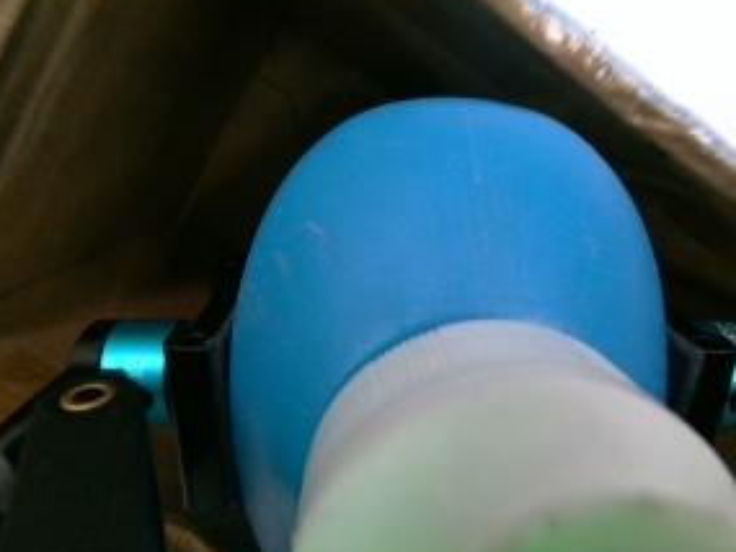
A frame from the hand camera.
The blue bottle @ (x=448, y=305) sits 7.5 cm from the camera.
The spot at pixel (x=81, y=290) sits 15.0 cm from the camera.
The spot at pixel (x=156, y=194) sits 19.2 cm from the camera.
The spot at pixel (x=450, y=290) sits 7.6 cm from the camera.
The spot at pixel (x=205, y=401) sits 8.6 cm from the camera.
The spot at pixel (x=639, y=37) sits 22.0 cm from the camera.
